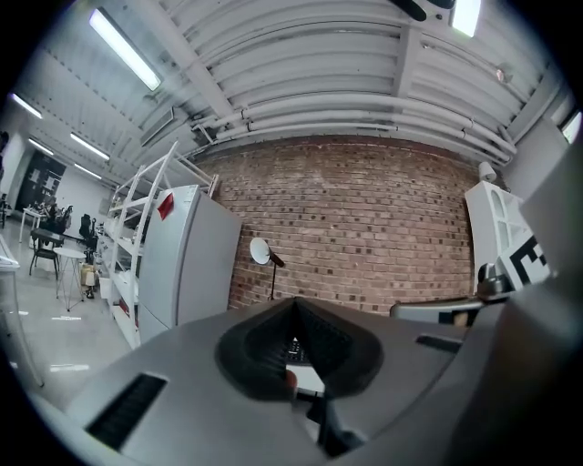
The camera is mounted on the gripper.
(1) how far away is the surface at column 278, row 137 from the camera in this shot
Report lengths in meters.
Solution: Approx. 1.435 meters.
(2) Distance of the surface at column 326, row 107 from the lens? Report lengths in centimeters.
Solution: Approx. 107.8 centimeters.
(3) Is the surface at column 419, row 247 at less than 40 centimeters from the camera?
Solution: No.
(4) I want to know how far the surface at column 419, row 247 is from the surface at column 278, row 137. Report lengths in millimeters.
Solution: Approx. 1787 millimeters.
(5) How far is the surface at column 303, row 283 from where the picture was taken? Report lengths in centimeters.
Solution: Approx. 98.7 centimeters.
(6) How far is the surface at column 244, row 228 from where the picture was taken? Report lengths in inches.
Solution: Approx. 48.0 inches.
